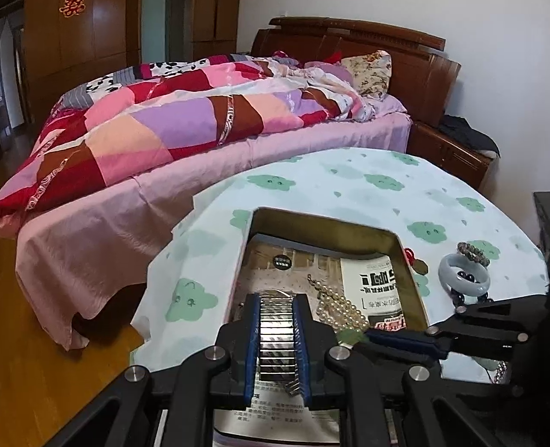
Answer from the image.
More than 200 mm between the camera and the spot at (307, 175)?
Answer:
Yes
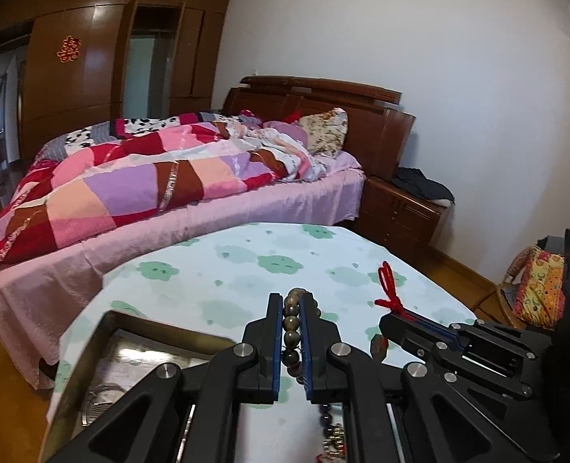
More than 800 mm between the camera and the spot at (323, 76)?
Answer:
Yes
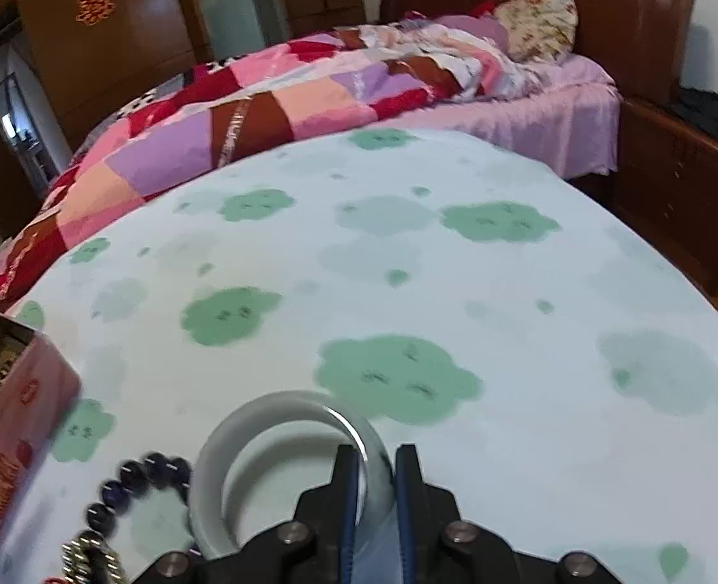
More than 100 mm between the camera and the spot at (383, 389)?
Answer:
Yes
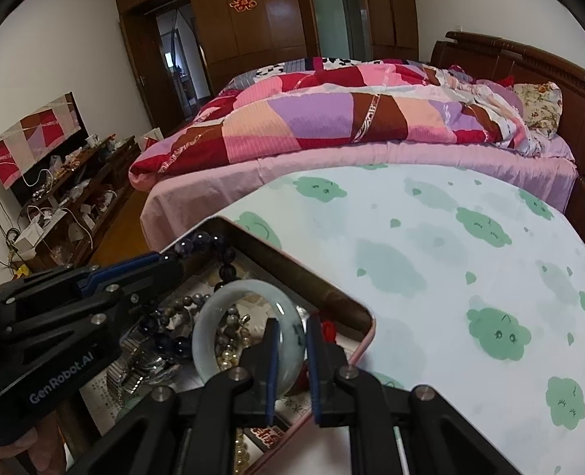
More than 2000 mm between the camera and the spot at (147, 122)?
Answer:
Yes
